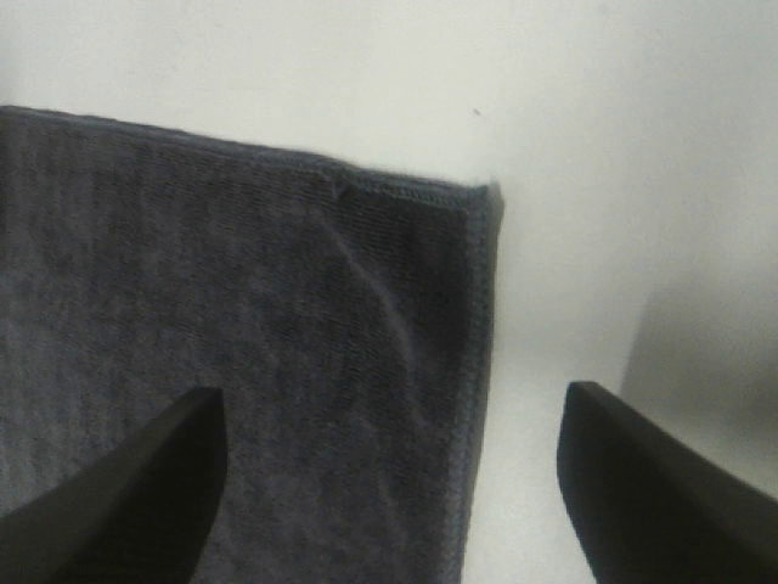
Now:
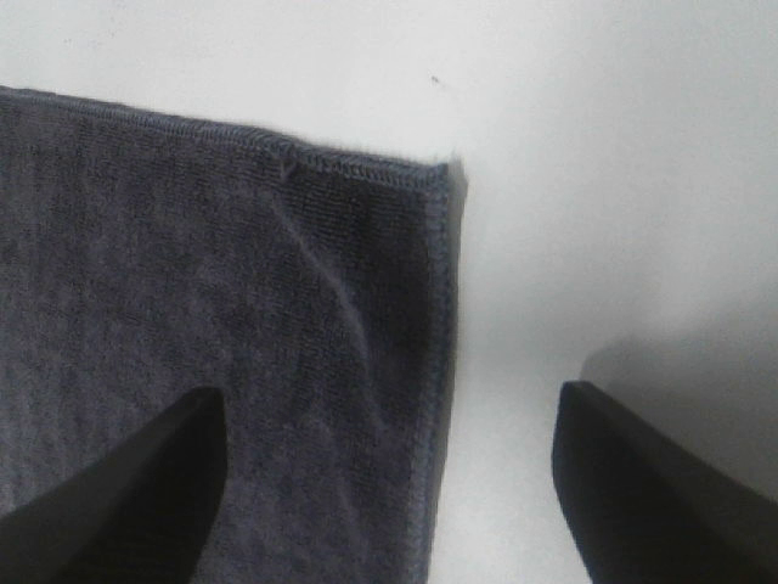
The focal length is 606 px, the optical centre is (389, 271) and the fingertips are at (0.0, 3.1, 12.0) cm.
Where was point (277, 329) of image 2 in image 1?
[323, 334]
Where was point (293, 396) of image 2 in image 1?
[337, 395]
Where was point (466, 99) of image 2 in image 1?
[505, 129]
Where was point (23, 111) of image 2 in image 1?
[85, 135]
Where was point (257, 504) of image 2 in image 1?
[300, 498]
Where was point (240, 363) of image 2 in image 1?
[286, 365]
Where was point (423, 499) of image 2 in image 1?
[460, 490]
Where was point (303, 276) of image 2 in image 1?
[349, 286]
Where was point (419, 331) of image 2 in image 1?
[459, 335]
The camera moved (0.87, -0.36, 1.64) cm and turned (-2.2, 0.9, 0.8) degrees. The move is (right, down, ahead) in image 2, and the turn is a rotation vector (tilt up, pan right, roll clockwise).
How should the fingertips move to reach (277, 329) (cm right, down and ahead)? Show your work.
In image 1: (323, 334)
Lens distortion: small
Corrected for the turn = (323, 334) rotated by (2.2, -0.9, -0.8) degrees = (314, 312)
Parallax in x = 314 - 277 = 37 px
Pixels from centre = 314 - 389 = -75 px
Depth = (focal length * move right - pixels from centre * move ahead) / parallax = (606 * 0.87 - (-75) * 1.64) / 37 = (527.22 - (-123)) / 37 = 650.22 / 37 = 17.6 cm
Right of the camera = (x - centre x) * depth / focal length = (277 - 389) * 17.6 / 606 = -3.3 cm
Down from the camera = (y - centre y) * depth / focal length = (329 - 271) * 17.6 / 606 = 1.7 cm
Offset = (right, down, depth) - fingertips = (-3.3, 1.7, 17.6) - (0.0, 3.1, 12.0) = (-3.3, -1.4, 5.6) cm
If I closed now, would that point be between the fingertips? no
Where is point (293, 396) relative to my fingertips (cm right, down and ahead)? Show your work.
In image 1: (337, 395)
Lens distortion: small
Corrected for the turn = (337, 395) rotated by (2.2, -0.9, -0.8) degrees = (329, 372)
Parallax in x = 329 - 293 = 36 px
Pixels from centre = 329 - 389 = -60 px
Depth = (focal length * move right - pixels from centre * move ahead) / parallax = (606 * 0.87 - (-60) * 1.64) / 36 = (527.22 - (-98.4)) / 36 = 625.62 / 36 = 17.4 cm
Right of the camera = (x - centre x) * depth / focal length = (293 - 389) * 17.4 / 606 = -2.8 cm
Down from the camera = (y - centre y) * depth / focal length = (396 - 271) * 17.4 / 606 = 3.6 cm
Offset = (right, down, depth) - fingertips = (-2.8, 3.6, 17.4) - (0.0, 3.1, 12.0) = (-2.8, 0.5, 5.4) cm
If I closed now, would that point be between the fingertips? no
